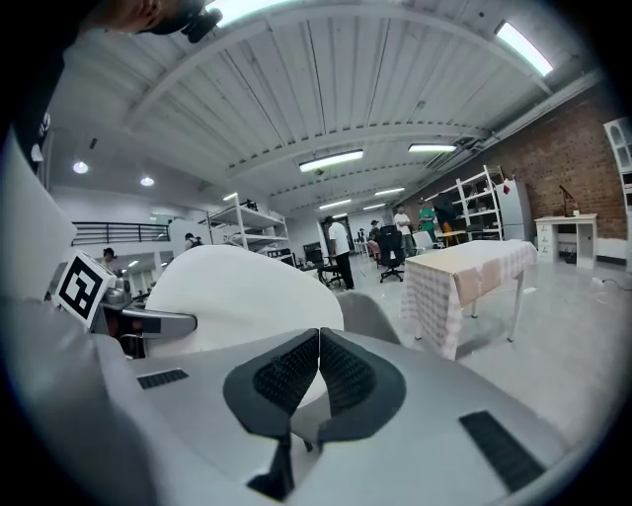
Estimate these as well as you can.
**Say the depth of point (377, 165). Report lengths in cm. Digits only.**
380.7

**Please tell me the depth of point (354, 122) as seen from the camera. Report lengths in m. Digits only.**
2.029

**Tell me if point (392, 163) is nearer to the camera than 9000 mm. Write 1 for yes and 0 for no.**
1

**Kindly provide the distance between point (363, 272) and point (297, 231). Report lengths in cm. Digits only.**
320.8

